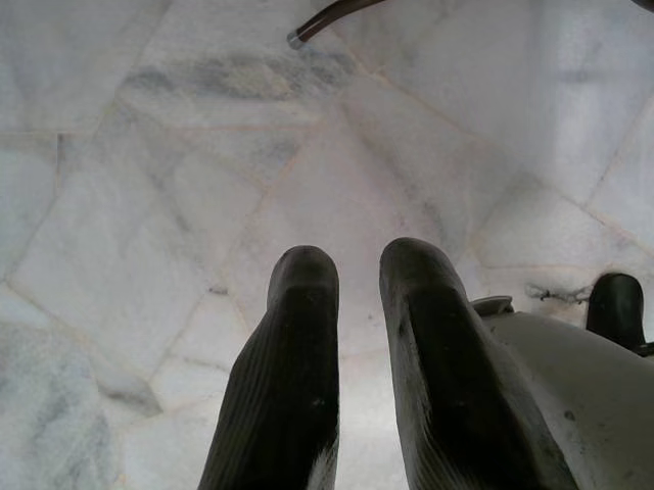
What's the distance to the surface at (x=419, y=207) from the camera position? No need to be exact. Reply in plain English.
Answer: The depth of the surface at (x=419, y=207) is 66 centimeters.
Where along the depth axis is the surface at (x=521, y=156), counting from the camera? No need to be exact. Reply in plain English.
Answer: The surface at (x=521, y=156) sits 64 centimeters from the camera.
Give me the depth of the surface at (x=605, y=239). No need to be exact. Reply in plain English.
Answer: The distance between the lens and the surface at (x=605, y=239) is 62 centimeters.
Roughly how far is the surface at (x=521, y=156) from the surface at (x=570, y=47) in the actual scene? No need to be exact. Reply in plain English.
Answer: The 3D distance between the surface at (x=521, y=156) and the surface at (x=570, y=47) comes to 18 centimeters.
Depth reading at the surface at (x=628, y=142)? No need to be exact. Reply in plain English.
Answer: The distance between the lens and the surface at (x=628, y=142) is 62 centimeters.
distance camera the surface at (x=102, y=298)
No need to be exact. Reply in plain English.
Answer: The camera is separated from the surface at (x=102, y=298) by 73 centimeters.
